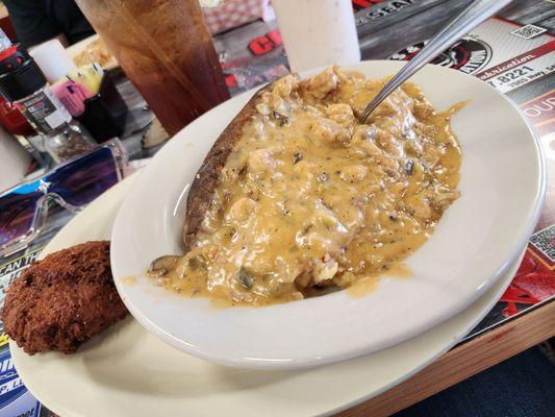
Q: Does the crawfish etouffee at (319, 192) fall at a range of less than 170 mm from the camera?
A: no
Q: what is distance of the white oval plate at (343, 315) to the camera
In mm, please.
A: 288 mm
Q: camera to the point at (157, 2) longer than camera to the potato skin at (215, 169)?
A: yes
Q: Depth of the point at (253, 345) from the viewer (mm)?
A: 288 mm
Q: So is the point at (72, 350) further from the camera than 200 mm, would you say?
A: yes
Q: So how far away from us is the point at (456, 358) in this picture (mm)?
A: 315 mm
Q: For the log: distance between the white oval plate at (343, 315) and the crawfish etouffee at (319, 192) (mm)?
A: 75 mm
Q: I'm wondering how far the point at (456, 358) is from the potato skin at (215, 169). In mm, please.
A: 181 mm
